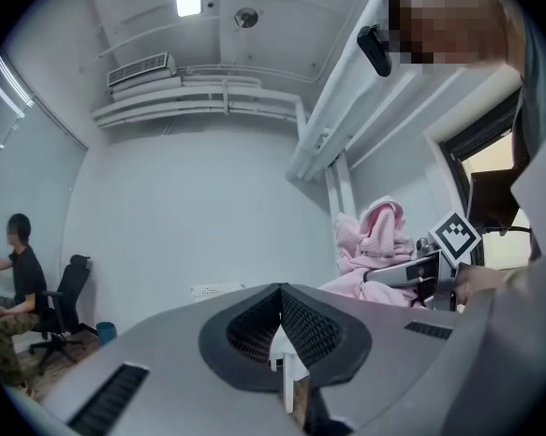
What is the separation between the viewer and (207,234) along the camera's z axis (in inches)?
48.40

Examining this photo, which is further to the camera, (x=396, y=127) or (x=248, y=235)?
(x=248, y=235)

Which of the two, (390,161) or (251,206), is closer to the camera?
(390,161)

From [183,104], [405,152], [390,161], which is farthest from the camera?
[183,104]

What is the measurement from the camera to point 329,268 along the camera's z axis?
134.9cm

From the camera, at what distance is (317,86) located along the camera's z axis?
1355mm

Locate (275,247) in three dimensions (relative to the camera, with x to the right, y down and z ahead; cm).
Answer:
(2.5, 27.8, 131.1)

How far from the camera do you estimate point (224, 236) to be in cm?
125.3

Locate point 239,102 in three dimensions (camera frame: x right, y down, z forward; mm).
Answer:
(-373, -1234, 1240)

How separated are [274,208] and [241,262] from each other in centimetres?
60.7

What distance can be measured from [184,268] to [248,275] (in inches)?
23.12

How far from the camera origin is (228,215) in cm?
130.3

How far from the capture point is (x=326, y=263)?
135.8 cm

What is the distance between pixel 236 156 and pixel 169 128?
104.0 centimetres

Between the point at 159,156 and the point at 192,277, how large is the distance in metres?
1.370

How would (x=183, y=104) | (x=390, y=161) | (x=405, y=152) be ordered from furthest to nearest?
1. (x=183, y=104)
2. (x=390, y=161)
3. (x=405, y=152)

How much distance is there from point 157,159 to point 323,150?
5.761 ft

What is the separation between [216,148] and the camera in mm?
1450

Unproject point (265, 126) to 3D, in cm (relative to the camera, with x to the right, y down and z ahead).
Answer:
(-10.6, -118.5, 164.1)

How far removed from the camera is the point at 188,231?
1.203 meters

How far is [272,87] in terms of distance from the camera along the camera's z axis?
4.798ft

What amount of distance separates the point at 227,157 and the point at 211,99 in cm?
68.7

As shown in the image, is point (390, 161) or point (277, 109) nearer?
point (390, 161)
